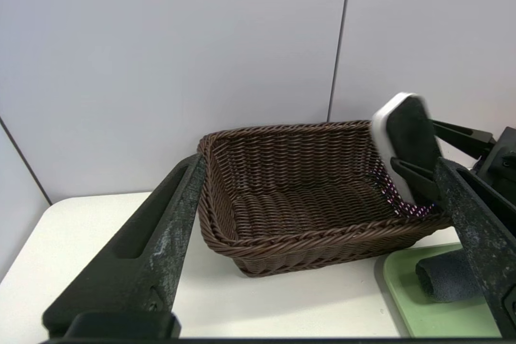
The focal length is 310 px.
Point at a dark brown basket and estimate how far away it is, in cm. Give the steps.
Position in the image: (305, 209)
Edges: (311, 124), (331, 263)
Apparent span = sqrt((331 - 311)^2 + (263 - 124)^2) = 140 px
Physical span ≈ 18.8 cm
Distance = focal length * physical span / apparent span = 310 * 18.8 / 140 = 41.6 cm
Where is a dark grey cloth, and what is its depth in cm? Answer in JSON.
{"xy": [446, 278], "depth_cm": 32.3}
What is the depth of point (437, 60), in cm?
42.0
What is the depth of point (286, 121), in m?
0.433
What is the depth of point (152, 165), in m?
0.434
